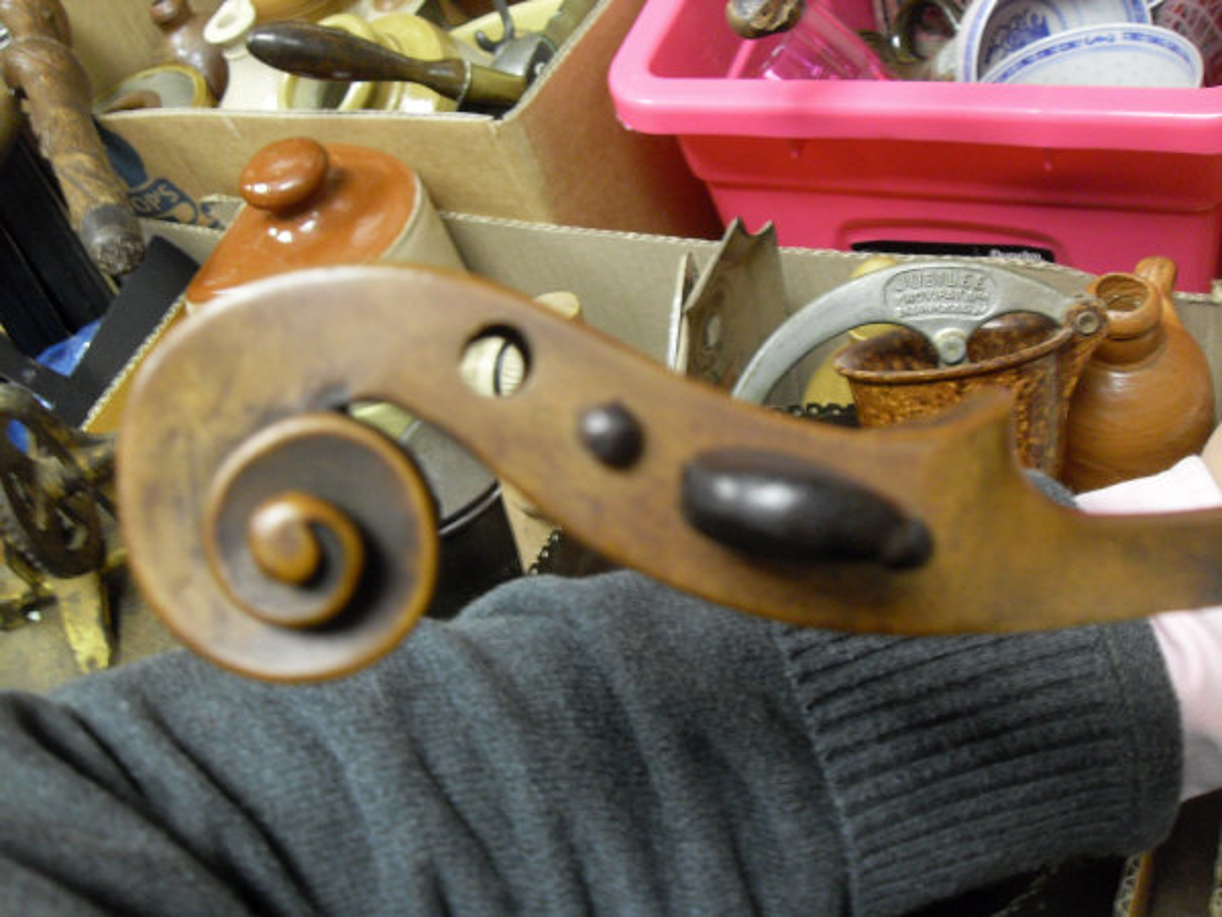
The wooden handle tool at (377, 64) lies at roughly one thousand thirty-three millimetres from the camera.
